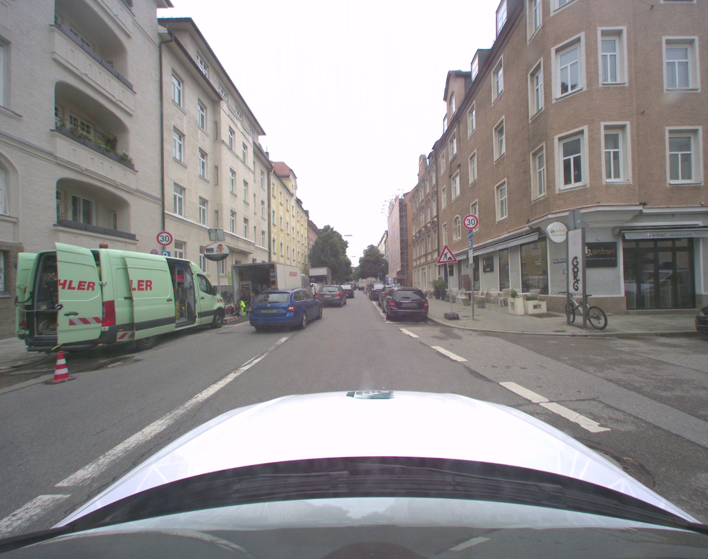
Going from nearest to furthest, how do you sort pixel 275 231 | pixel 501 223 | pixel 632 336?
1. pixel 632 336
2. pixel 501 223
3. pixel 275 231

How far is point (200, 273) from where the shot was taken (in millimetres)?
10600

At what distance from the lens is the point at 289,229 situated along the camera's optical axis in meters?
47.6

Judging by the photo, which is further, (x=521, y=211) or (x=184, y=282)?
(x=521, y=211)

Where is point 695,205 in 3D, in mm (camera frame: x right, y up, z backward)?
(12477, 2648, -10002)

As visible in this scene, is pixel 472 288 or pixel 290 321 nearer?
pixel 290 321

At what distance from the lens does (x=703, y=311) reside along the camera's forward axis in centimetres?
649

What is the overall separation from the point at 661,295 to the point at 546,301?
4.45m

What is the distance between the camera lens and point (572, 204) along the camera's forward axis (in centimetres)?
1032

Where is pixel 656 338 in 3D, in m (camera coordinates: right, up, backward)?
(7.66, -1.47, -6.93)

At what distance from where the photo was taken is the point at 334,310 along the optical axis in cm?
1677

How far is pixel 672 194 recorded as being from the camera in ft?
33.2

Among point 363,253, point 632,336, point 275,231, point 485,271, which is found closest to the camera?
point 632,336

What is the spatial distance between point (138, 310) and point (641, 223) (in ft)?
53.9

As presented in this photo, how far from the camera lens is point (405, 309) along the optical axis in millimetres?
11548

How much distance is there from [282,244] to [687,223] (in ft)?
132

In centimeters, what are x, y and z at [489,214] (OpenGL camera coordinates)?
(826, 388, -1722)

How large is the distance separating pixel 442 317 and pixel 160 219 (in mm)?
16600

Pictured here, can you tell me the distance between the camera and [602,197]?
32.1 ft

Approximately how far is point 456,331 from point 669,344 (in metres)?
4.81

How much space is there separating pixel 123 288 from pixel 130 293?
20cm

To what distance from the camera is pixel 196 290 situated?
10.2m

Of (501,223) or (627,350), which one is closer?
(627,350)
